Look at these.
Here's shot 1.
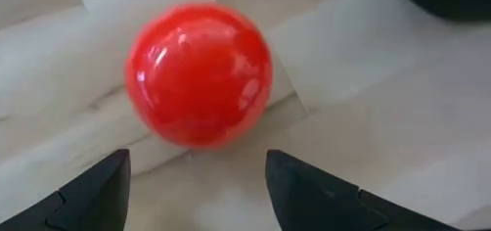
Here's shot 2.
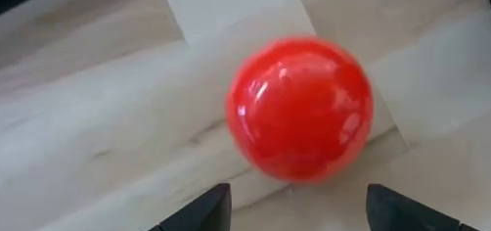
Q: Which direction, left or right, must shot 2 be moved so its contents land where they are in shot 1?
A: left
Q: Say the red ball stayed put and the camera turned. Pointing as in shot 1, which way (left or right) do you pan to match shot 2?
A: left
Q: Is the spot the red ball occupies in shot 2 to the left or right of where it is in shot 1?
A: right
